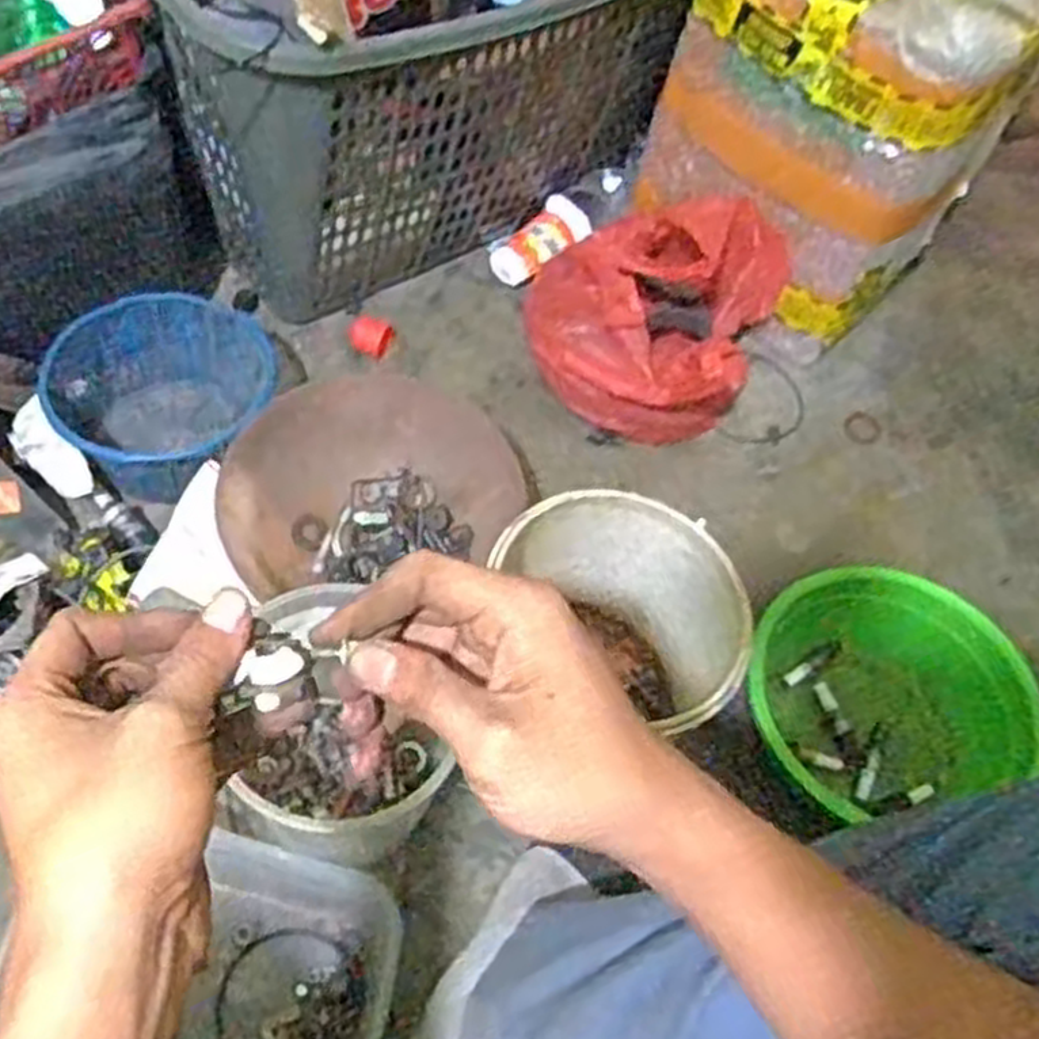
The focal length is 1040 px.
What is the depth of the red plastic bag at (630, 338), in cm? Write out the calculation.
Opposite edges: (522, 304), (777, 302)
Real size ~ 24.6 cm
Size in pixels = sqrt((777 - 522)**2 + (304 - 302)**2) = 255 px
Distance from the camera = focal length * real size / size in pixels = 1040 * 24.6 / 255 = 100.3 cm
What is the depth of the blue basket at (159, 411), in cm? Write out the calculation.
Opposite edges: (253, 316), (104, 473)
Real size ~ 19.6 cm
Size in pixels = sqrt((253 - 104)**2 + (473 - 316)**2) = 216 px
Distance from the camera = focal length * real size / size in pixels = 1040 * 19.6 / 216 = 94.4 cm
